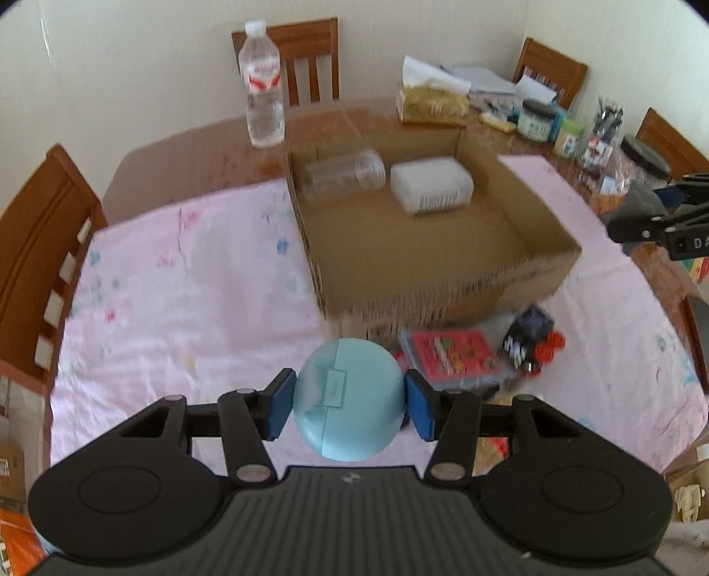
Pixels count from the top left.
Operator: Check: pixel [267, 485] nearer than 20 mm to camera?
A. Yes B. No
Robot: B
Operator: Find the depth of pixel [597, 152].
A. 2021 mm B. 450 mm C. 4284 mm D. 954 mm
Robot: B
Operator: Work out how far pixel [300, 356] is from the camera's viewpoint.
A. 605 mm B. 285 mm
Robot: B
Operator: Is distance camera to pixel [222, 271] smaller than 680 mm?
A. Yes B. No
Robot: A
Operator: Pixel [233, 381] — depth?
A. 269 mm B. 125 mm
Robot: A
